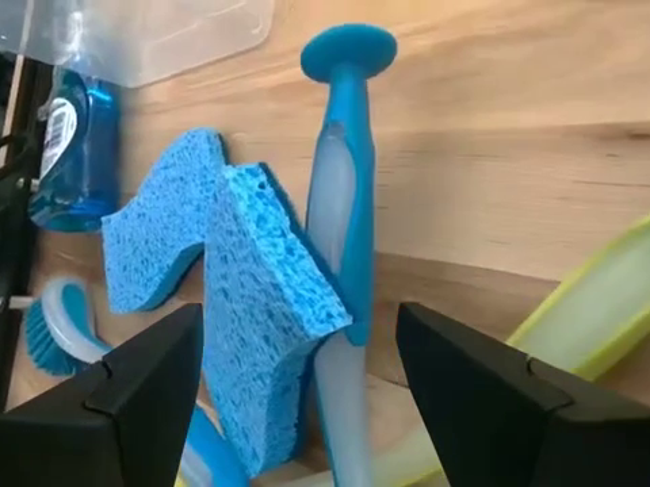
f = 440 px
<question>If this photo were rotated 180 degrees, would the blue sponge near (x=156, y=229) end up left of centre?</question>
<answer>no</answer>
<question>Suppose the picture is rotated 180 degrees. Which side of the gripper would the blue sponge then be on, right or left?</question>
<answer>right</answer>
